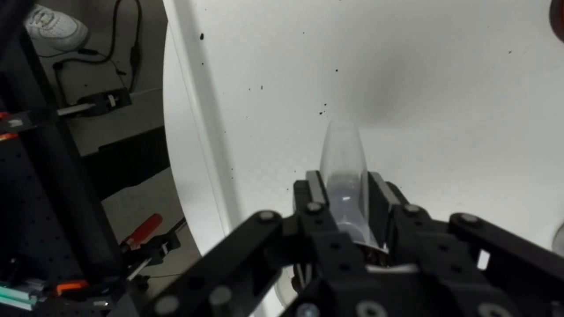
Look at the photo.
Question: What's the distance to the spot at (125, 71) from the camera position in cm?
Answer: The spot at (125, 71) appears at a camera distance of 124.0 cm.

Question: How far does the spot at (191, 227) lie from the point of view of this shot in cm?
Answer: The spot at (191, 227) appears at a camera distance of 44.6 cm.

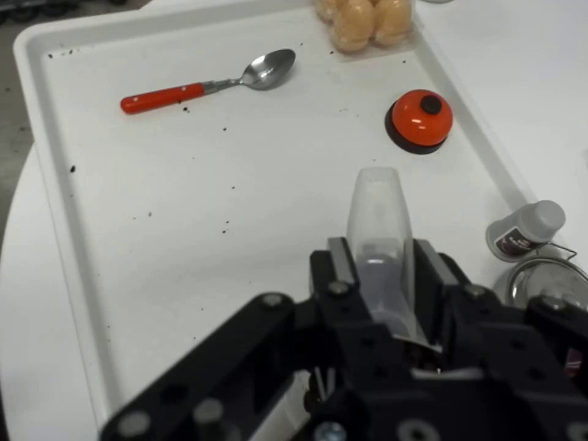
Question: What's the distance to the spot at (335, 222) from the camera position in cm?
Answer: The spot at (335, 222) appears at a camera distance of 44.5 cm.

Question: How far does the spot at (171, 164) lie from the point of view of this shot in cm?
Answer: The spot at (171, 164) appears at a camera distance of 44.7 cm.

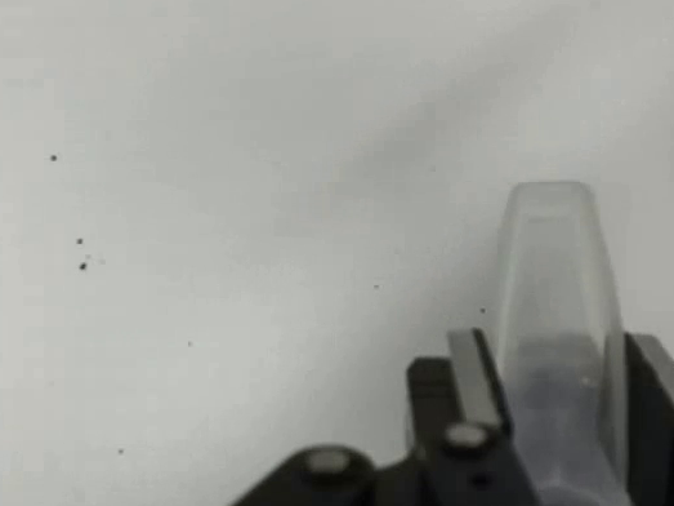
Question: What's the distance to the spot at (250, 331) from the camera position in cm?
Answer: The spot at (250, 331) appears at a camera distance of 36.7 cm.

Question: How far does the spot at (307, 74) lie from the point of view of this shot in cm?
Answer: The spot at (307, 74) appears at a camera distance of 38.3 cm.

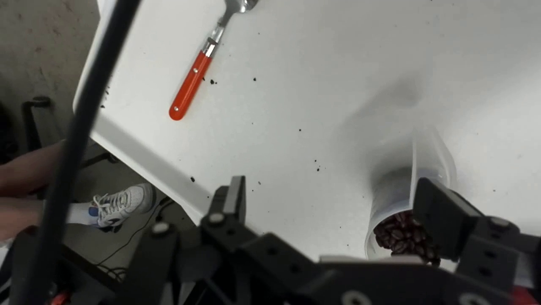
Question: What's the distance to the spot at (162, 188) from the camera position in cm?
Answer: The spot at (162, 188) appears at a camera distance of 37.0 cm.

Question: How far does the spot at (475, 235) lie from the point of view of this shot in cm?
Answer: The spot at (475, 235) appears at a camera distance of 10.1 cm.

